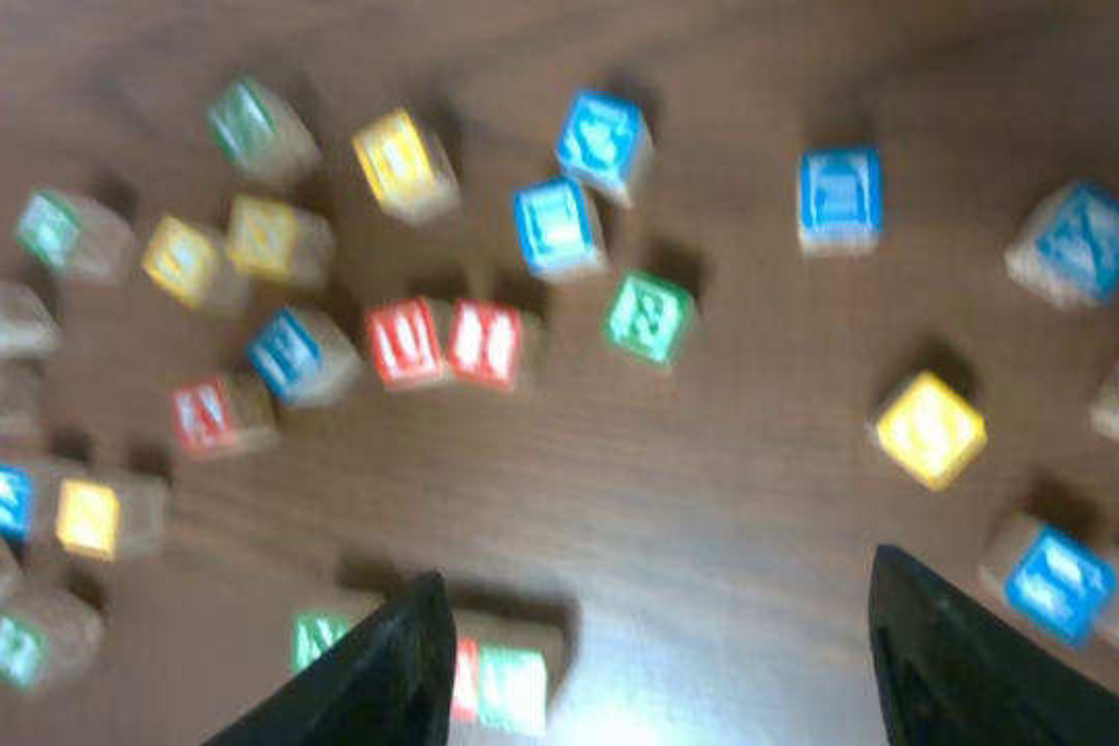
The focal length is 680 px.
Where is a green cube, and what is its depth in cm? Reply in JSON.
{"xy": [649, 320], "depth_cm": 27.7}
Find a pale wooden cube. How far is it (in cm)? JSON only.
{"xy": [73, 231], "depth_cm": 33.2}
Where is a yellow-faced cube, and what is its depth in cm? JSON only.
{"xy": [929, 425], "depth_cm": 25.6}
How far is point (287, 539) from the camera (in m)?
0.34
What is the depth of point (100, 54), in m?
0.37
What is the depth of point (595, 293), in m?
0.31
